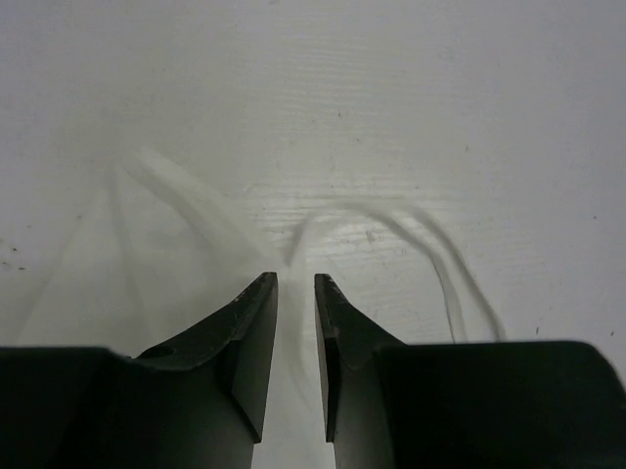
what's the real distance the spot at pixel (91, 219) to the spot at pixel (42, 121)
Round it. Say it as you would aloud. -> Five centimetres.
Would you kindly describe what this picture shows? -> A black two-fingered gripper is held above a pale, slightly marked surface on which a thin, whitish, sheet-like material and a curved strip are lying.
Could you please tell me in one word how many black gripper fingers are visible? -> Two
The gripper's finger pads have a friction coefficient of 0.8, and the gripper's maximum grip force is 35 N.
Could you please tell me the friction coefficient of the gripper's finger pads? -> The friction coefficient of the finger pads is 0.8.
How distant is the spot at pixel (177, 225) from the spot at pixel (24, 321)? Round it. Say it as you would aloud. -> Eight centimetres.
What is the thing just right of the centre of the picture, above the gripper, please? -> A pale, curved, strip-like loop
